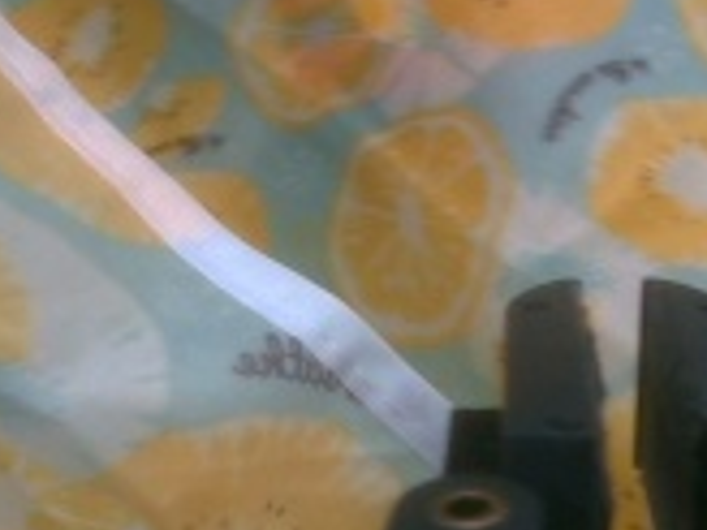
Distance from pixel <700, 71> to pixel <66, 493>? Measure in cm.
13.8
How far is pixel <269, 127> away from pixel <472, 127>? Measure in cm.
5.2
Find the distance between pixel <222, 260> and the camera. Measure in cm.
17.5
